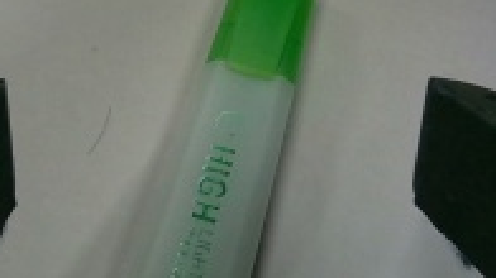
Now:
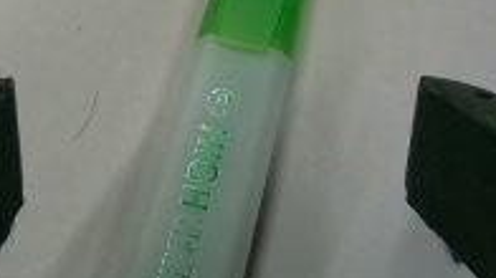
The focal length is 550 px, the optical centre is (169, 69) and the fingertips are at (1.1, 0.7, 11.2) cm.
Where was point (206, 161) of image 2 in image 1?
[215, 177]
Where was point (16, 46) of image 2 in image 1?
[32, 63]
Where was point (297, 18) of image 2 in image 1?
[300, 48]
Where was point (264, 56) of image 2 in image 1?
[269, 82]
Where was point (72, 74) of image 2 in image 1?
[85, 92]
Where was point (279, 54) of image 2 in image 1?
[284, 80]
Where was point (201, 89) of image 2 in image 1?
[210, 111]
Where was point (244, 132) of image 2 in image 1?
[250, 152]
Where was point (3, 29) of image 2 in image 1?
[19, 46]
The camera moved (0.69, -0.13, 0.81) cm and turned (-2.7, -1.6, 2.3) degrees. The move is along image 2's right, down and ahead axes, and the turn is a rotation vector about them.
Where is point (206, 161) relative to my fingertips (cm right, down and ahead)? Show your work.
Same point in image 1: (215, 177)
Lens distortion: small
Corrected for the turn = (215, 177) rotated by (2.7, 1.6, -2.3) degrees = (234, 148)
Shift in x = 234 − 206 = 28 px
Pixels from centre = 234 − 169 = 65 px
Depth = (focal length × move right − pixels from centre × move ahead) / shift = (550 × 0.69 − 65 × 0.81) / 28 = (379.5 − 52.65) / 28 = 326.85 / 28 = 11.7 cm
Right of the camera = (x − centre x) × depth / focal length = (206 − 169) × 11.7 / 550 = 0.8 cm
Down from the camera = (y − centre y) × depth / focal length = (161 − 69) × 11.7 / 550 = 2.0 cm
From the fingertips = (right, down, depth) − fingertips = (0.8, 2.0, 11.7) − (1.1, 0.7, 11.2) = (-0.3, 1.3, 0.5) cm
Between the fingers? maybe
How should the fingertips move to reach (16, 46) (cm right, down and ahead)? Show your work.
Same point in image 1: (32, 63)
Lens distortion: small
Corrected for the turn = (32, 63) rotated by (2.7, 1.6, -2.3) degrees = (47, 42)
Shift in x = 47 − 16 = 31 px
Pixels from centre = 47 − 169 = -122 px
Depth = (focal length × move right − pixels from centre × move ahead) / shift = (550 × 0.69 − (-122) × 0.81) / 31 = (379.5 − (-98.82)) / 31 = 478.32 / 31 = 15.4 cm
Right of the camera = (x − centre x) × depth / focal length = (16 − 169) × 15.4 / 550 = -4.3 cm
Down from the camera = (y − centre y) × depth / focal length = (46 − 69) × 15.4 / 550 = -0.6 cm
From the fingertips = (right, down, depth) − fingertips = (-4.3, -0.6, 15.4) − (1.1, 0.7, 11.2) = (-5.4, -1.3, 4.2) cm
Between the fingers? no
